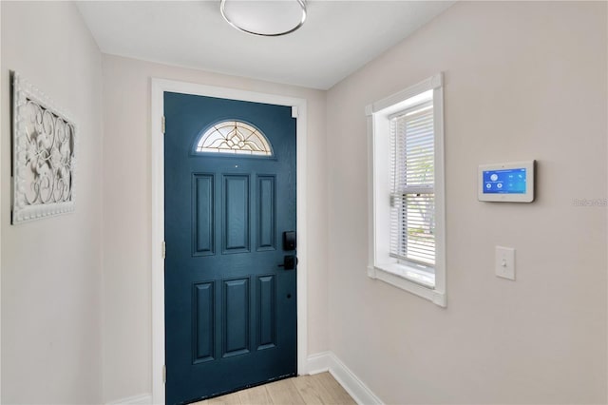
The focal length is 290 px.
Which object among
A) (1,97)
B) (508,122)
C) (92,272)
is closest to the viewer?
(1,97)

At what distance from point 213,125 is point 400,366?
2004 mm

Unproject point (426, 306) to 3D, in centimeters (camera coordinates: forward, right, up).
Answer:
(157, 65, -55)

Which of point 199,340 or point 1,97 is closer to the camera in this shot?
point 1,97

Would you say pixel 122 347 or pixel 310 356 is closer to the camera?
pixel 122 347

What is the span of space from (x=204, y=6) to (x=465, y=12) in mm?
1217

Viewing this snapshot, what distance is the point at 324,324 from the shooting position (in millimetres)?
2510

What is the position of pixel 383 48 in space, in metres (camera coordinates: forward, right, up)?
(1.79, 0.48, 0.94)

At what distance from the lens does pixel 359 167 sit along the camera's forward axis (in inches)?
82.7

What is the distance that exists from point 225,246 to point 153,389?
1.03 meters

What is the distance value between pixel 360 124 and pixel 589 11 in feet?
4.10

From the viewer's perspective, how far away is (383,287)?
1.88 meters

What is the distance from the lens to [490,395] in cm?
126

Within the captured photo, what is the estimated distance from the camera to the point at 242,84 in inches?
87.4

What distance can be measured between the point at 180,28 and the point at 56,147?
0.93m

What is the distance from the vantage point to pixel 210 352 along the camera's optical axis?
2135 millimetres

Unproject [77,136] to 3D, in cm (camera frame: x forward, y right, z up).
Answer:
(135, -104, 30)

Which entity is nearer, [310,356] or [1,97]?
[1,97]

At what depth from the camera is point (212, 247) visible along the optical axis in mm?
2135

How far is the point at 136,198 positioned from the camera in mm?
1930

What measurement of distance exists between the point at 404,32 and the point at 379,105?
0.41 m

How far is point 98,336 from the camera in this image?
1.75m

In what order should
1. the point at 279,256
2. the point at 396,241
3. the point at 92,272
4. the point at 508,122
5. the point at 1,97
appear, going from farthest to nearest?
the point at 279,256 → the point at 396,241 → the point at 92,272 → the point at 508,122 → the point at 1,97
